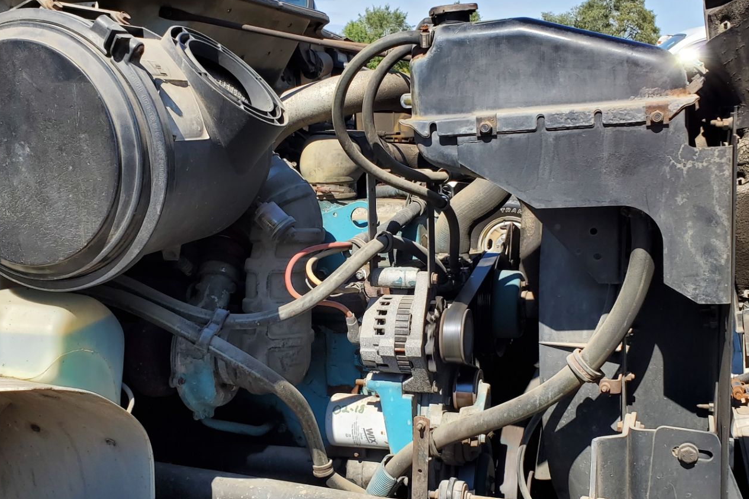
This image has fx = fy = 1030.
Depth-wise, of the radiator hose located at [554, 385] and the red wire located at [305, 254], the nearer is the radiator hose.
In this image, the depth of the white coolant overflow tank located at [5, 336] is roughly 155.2 cm.
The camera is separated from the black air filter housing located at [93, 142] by 147.8 cm.
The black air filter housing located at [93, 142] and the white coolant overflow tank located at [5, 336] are 33.2 cm apart.
